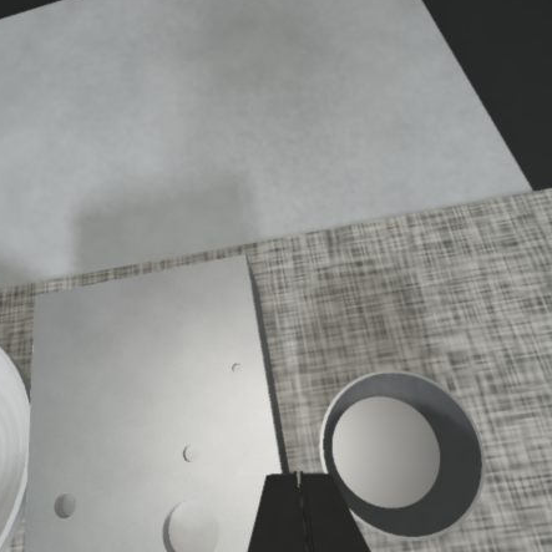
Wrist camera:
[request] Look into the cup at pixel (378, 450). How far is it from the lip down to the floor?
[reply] around 0.044 m
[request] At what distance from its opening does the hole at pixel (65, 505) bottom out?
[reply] around 0.007 m
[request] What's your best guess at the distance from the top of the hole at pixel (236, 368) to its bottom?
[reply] around 0.004 m
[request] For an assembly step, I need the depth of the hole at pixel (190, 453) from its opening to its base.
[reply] around 0.004 m
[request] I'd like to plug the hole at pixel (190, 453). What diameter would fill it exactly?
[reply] around 0.007 m
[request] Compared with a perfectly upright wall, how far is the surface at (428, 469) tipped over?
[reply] around 90°
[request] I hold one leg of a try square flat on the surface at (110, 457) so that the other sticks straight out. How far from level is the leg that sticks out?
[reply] around 90°
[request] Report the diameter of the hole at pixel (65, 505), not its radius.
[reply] around 0.010 m
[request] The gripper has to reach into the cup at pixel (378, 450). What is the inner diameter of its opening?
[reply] around 0.065 m
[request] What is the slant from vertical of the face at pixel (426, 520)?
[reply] around 7°
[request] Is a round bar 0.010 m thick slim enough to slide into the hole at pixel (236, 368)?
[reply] no
